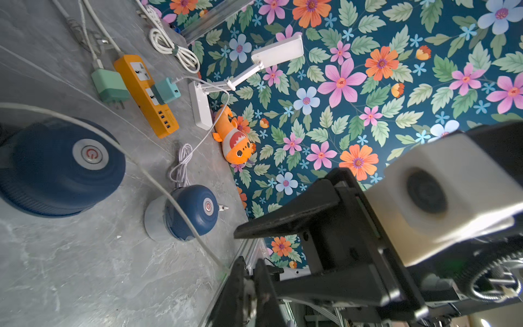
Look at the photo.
Q: How far forward, along the gripper's axis, is the plug at (109, 84) from the tips of the jaws?
a. 27.3 centimetres b. 16.1 centimetres c. 9.4 centimetres
A: a.
Q: Give the horizontal offset in the image from the fingertips to the plug at (109, 84).
a. right by 24.3 centimetres b. left by 24.3 centimetres
A: b.
Q: wrist camera: gripper needs up or down to point at the plug at (109, 84)?
a. up b. down
A: a.
